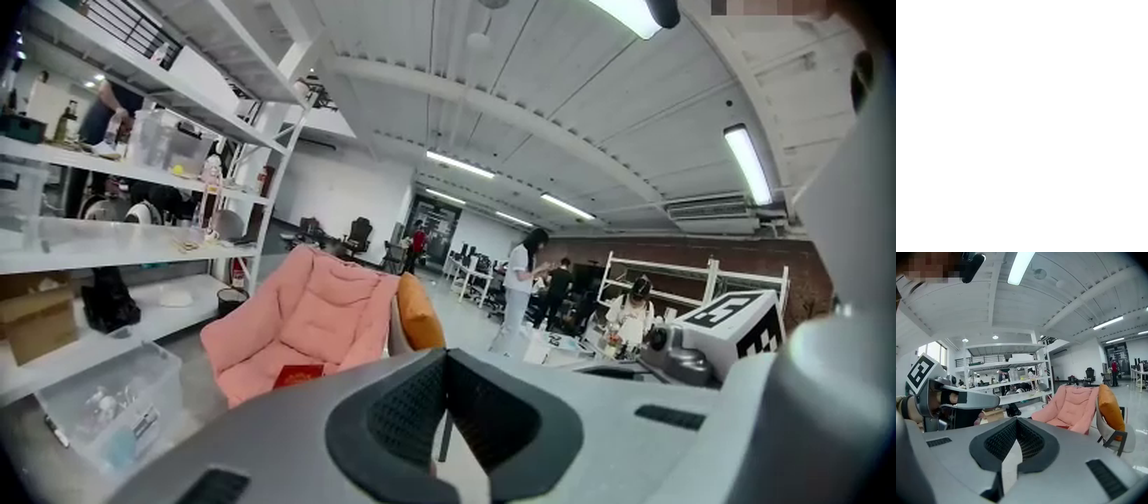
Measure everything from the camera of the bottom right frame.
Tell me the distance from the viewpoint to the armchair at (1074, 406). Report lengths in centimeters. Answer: The camera is separated from the armchair at (1074, 406) by 86cm.
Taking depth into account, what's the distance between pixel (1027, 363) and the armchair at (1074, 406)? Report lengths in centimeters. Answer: The distance separating pixel (1027, 363) and the armchair at (1074, 406) is roughly 134cm.
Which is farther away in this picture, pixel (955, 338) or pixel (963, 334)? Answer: Of pixel (955, 338) and pixel (963, 334), the more remote from the camera is pixel (955, 338).
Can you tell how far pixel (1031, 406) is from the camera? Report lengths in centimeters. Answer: Looking through the camera, pixel (1031, 406) is about 216cm away.
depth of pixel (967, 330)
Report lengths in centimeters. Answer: Measured from the camera, pixel (967, 330) is 168cm away.
